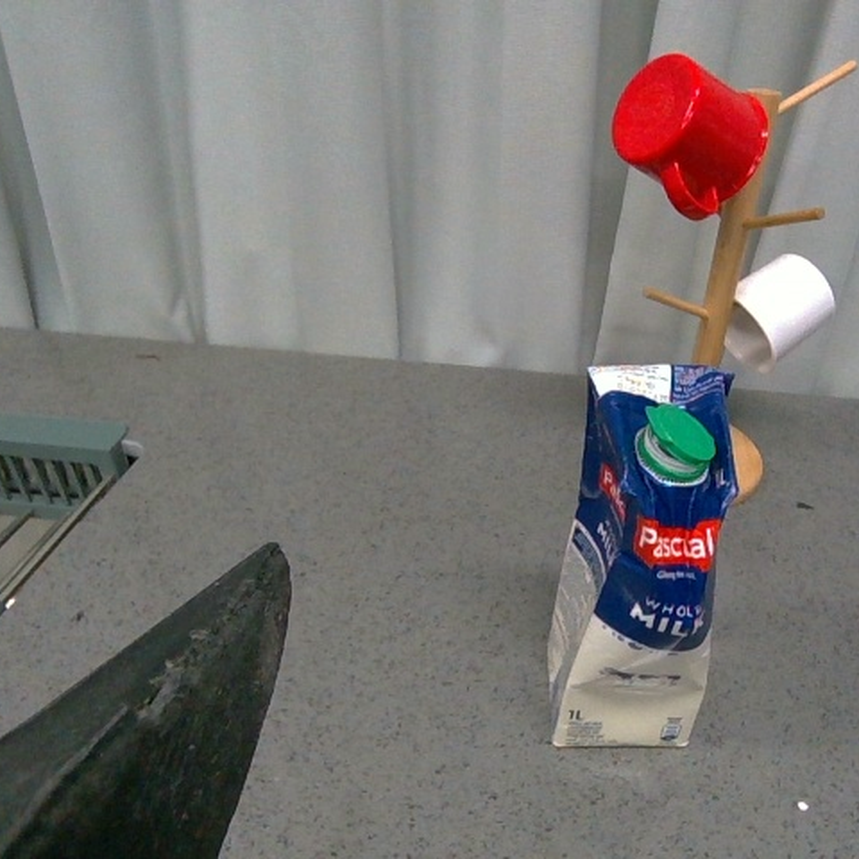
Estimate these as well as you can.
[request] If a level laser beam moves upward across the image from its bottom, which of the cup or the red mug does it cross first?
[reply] the cup
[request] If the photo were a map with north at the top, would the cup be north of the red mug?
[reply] no
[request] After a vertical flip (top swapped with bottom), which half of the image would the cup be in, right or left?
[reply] right
